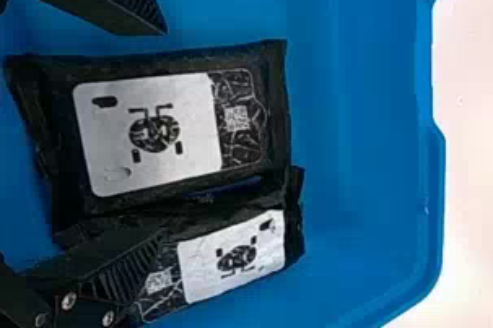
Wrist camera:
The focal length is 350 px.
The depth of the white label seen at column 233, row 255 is 21.0 cm.
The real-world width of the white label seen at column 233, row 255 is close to 6.5 cm.
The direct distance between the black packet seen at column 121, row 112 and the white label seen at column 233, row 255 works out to 10.4 cm.
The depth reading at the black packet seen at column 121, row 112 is 17.4 cm.
